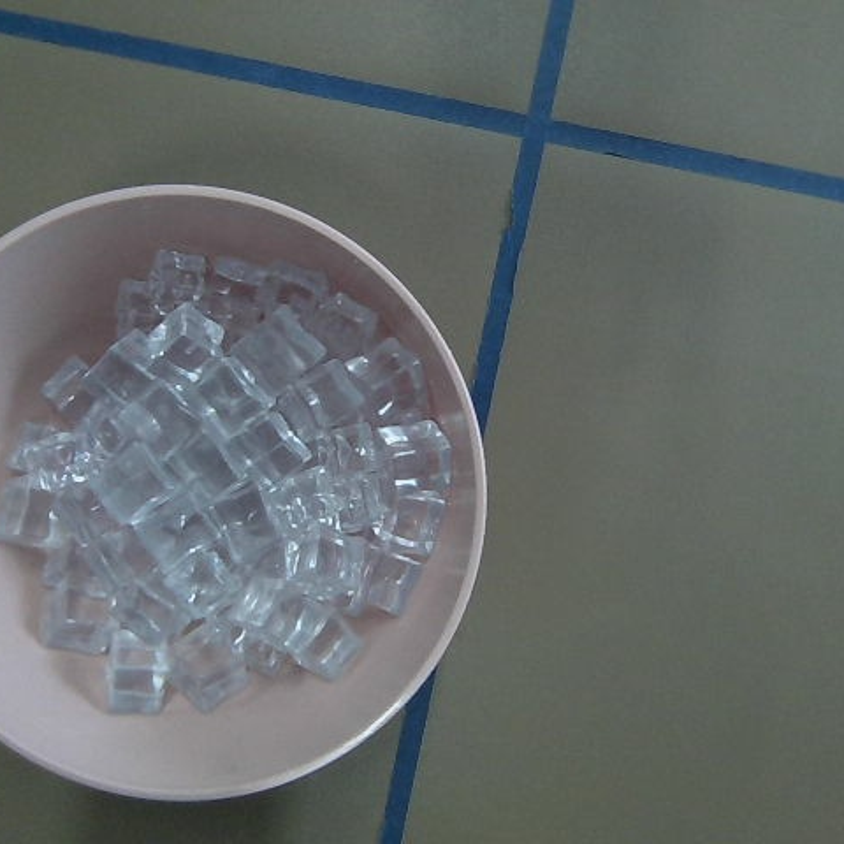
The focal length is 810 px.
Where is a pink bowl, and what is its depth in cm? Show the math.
Position in the image: (30, 303)
Edges: (177, 187), (177, 799)
Size in the image = 799 - 187 = 612 px
True size ≈ 20.1 cm
Depth = focal length · true size / size in the image = 810 · 20.1 / 612 = 26.6 cm
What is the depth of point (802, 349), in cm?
35.8
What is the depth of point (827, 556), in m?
0.361
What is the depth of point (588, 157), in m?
0.355
